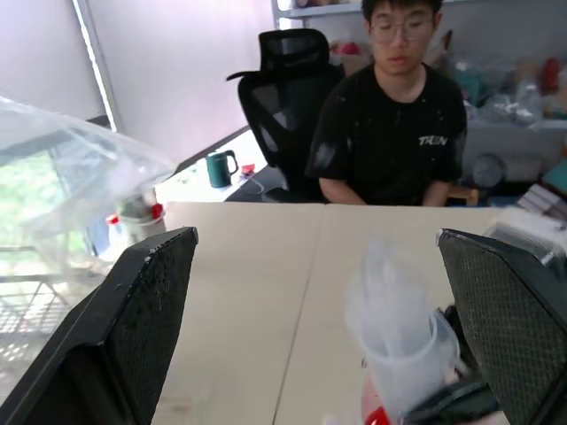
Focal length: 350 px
So how much further back is the person seen at (399, 115) than point (125, 146), then?
A. 14 cm
B. 130 cm
C. 30 cm
D. 62 cm
Answer:
D
Estimate the distance from the camera to point (396, 61).
A. 84 cm
B. 157 cm
Answer:
A
Looking at this photo, is point (311, 163) farther from the camera than point (129, 237)?
A. Yes
B. No
Answer:
A
Tell me how far into the scene point (256, 89) sits, measured from the camera.
A. 167 cm
B. 117 cm
C. 237 cm
D. 83 cm
Answer:
B
Depth to point (166, 273), please.
A. 11 cm
B. 8 cm
C. 6 cm
Answer:
B
